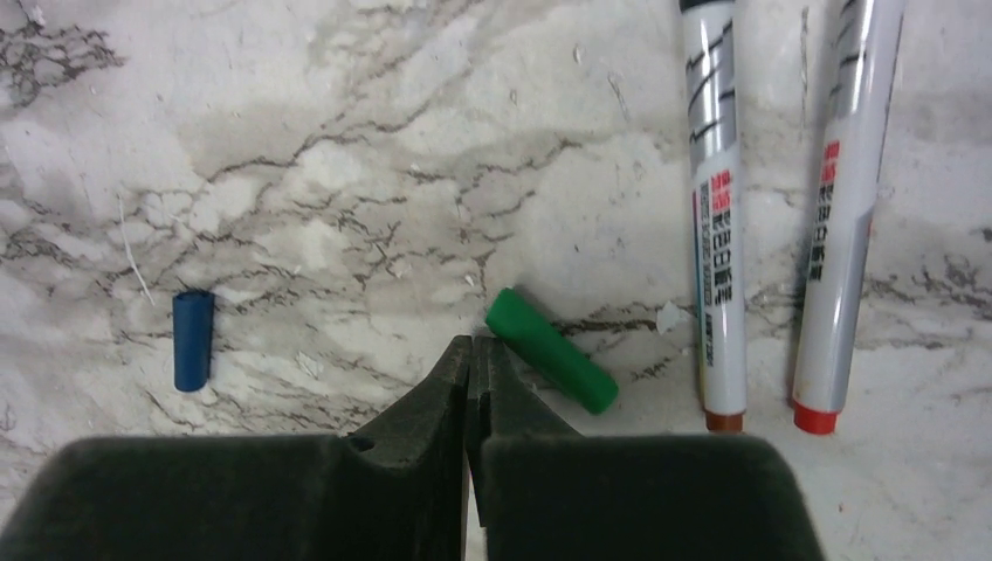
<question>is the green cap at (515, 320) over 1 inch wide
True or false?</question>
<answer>false</answer>
